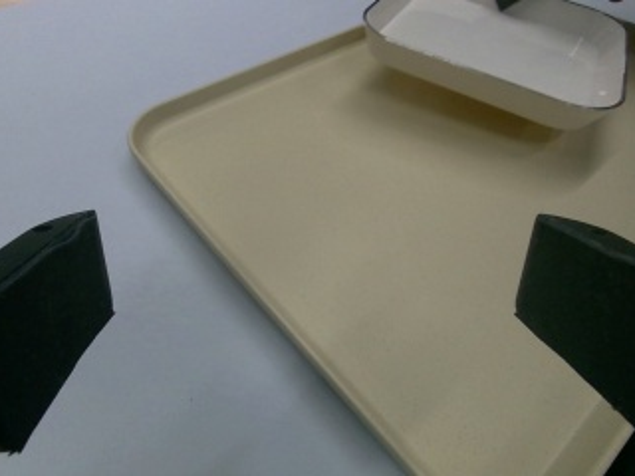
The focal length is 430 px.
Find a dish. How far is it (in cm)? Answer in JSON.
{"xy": [501, 52], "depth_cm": 31.1}
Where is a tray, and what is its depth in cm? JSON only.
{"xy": [380, 260], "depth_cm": 20.6}
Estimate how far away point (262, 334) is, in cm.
18.3
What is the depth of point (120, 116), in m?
0.277
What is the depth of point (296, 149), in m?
0.254
